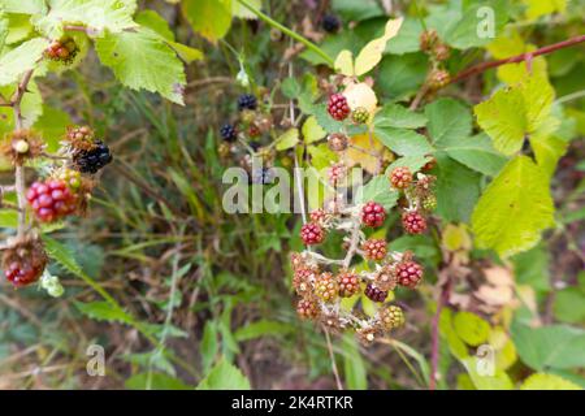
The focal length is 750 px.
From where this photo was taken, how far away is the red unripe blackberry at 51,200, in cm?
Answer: 22.0 cm
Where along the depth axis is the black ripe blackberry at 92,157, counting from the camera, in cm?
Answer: 25.8 cm
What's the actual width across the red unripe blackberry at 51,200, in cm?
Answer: 1.5 cm
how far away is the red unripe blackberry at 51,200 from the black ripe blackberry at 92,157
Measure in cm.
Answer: 4.1 cm
